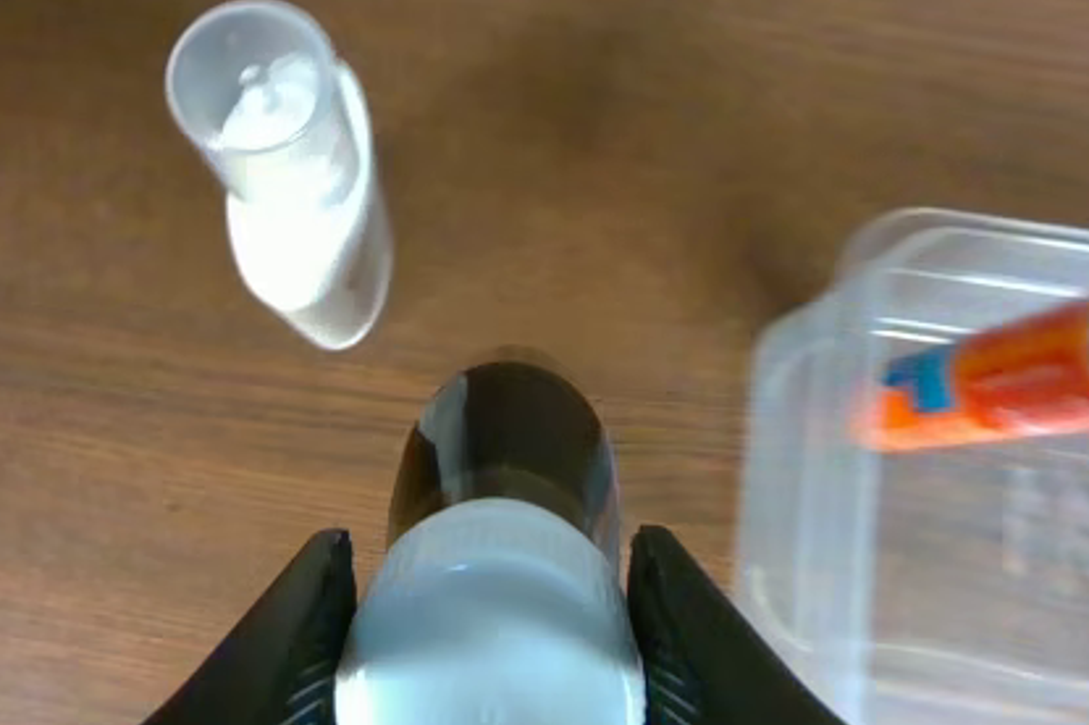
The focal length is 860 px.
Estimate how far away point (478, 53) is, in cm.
30.9
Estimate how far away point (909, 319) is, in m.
0.289
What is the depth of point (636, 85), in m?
0.310
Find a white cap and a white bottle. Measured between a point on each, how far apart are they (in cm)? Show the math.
White cap: pixel (489, 655), depth ≈ 7.6 cm
White bottle: pixel (263, 87), depth ≈ 15.0 cm
Gap in the image plane ≈ 7.8 cm
Depth gap = 15.0 - 7.6 = 7.4 cm
Total distance = sqrt(gap in the image plane^2 + depth gap^2) = sqrt(7.8^2 + 7.4^2) = 10.8 cm
